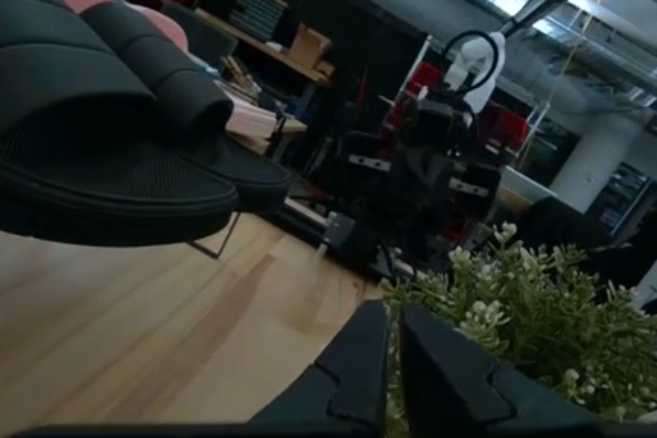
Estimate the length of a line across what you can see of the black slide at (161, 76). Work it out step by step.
Real size ~ 13.3 cm
Opposite edges: (104, 3), (265, 211)
Size in pixels = sqrt((265 - 104)**2 + (211 - 3)**2) = 263 px
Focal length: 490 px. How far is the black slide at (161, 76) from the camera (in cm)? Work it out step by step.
Depth = focal length * real size / size in pixels = 490 * 13.3 / 263 = 24.8 cm
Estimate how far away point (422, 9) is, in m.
4.764
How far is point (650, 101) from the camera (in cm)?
448.1
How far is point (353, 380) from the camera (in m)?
0.069
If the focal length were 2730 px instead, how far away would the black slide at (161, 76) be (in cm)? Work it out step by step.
Depth = focal length * real size / size in pixels = 2730 * 13.3 / 263 = 138.1 cm
